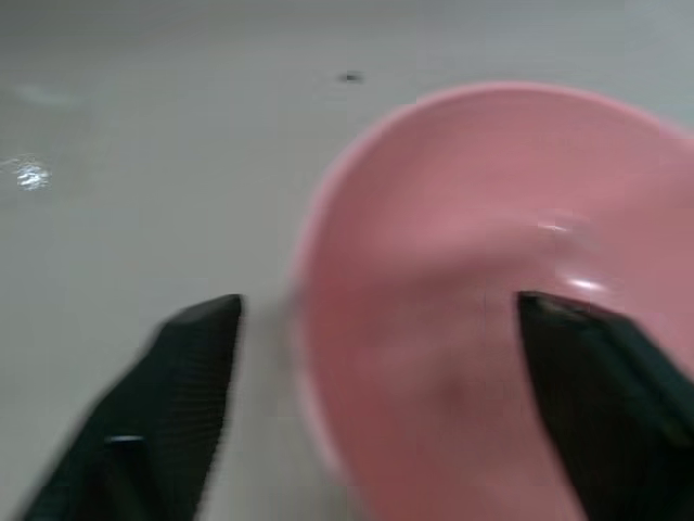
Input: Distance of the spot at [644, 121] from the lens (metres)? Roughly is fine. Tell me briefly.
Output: The z-distance from the camera to the spot at [644, 121] is 0.13 metres.
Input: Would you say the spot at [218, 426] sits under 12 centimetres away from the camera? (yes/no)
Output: yes
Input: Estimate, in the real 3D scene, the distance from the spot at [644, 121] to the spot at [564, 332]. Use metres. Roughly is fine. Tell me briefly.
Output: distance from the spot at [644, 121] to the spot at [564, 332] is roughly 0.10 metres
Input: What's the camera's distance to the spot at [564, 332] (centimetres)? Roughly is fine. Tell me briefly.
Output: Measured from the camera, the spot at [564, 332] is 8 centimetres away.
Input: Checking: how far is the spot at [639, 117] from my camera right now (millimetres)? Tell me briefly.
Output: The camera sees the spot at [639, 117] at a depth of 133 millimetres.
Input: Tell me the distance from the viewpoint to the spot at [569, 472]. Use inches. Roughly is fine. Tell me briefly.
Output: The camera is separated from the spot at [569, 472] by 3 inches.
